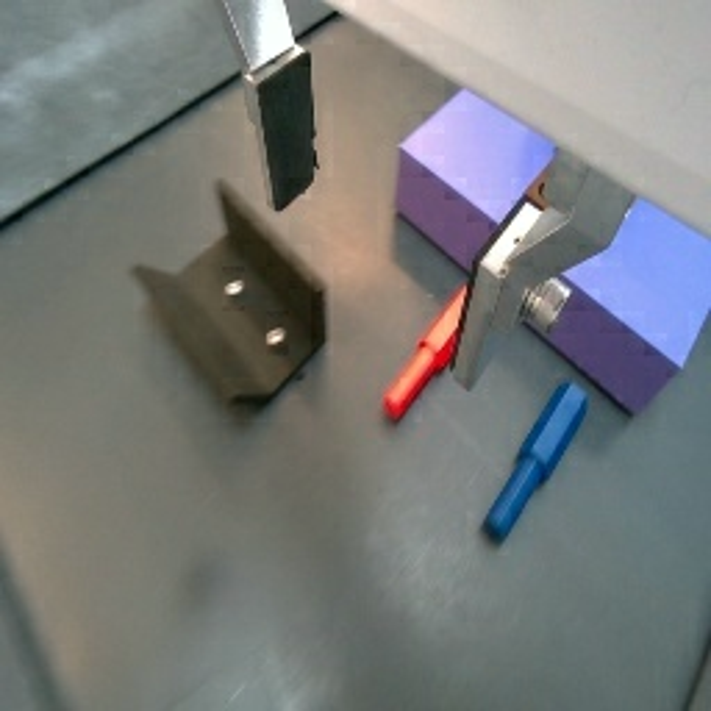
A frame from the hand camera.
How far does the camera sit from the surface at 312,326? 32.6 centimeters from the camera.
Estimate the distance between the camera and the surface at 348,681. 23.9 centimeters, roughly.
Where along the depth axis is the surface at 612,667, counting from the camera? It's 24.4 centimeters away.
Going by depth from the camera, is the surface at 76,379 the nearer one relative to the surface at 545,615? No
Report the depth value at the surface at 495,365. Its depth is about 32.9 centimeters.
